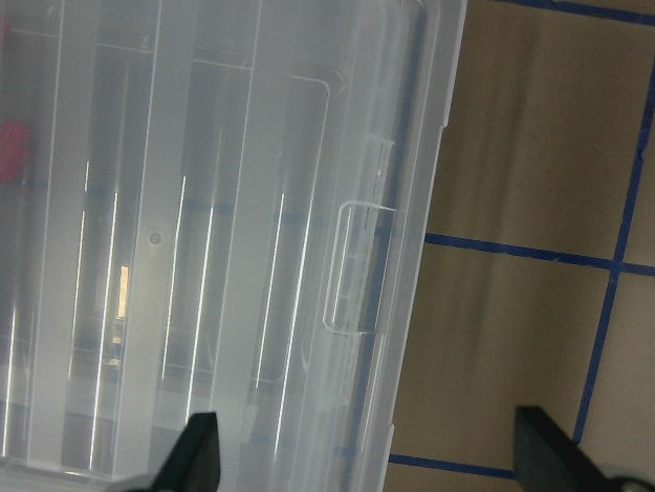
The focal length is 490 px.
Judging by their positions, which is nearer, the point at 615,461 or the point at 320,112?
the point at 320,112

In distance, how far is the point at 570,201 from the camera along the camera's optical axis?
488 millimetres

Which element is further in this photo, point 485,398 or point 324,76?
point 485,398

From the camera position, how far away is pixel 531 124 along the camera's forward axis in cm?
47.8

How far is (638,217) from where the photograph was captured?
489 mm

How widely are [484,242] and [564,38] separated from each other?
0.210 metres

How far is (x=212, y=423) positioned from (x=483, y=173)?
411 mm

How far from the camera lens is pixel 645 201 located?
1.598 feet

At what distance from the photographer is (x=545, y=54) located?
469 mm

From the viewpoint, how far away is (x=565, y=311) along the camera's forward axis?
502 millimetres

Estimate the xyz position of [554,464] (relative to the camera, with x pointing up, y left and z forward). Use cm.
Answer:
(-5.3, -5.5, 11.8)

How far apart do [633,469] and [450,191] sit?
364 mm

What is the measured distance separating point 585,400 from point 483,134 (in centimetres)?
29.9

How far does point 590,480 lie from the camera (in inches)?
4.27

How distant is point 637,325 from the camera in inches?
19.81

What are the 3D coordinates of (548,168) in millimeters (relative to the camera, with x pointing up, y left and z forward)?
(77, -219, 484)

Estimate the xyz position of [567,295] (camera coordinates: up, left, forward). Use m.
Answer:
(-0.051, -0.246, 0.500)

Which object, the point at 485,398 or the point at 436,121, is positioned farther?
the point at 485,398

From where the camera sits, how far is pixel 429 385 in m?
0.512

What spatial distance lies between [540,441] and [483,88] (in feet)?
1.357

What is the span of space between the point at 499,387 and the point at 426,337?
0.314ft
